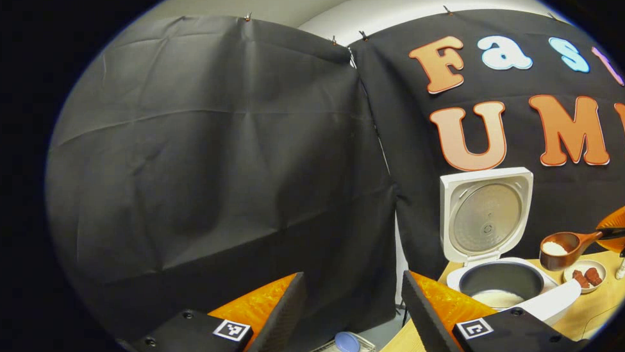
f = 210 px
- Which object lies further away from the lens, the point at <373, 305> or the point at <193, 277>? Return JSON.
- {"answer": "point at <373, 305>"}
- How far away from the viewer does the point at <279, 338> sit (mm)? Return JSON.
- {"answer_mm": 74}
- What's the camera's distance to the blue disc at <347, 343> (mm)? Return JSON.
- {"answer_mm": 702}
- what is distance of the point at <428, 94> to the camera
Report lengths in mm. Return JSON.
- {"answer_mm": 748}
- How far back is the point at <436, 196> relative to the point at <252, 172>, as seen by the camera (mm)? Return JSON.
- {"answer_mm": 272}
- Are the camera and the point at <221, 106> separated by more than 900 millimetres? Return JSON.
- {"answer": false}
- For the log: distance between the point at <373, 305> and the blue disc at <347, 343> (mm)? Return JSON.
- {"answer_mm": 298}
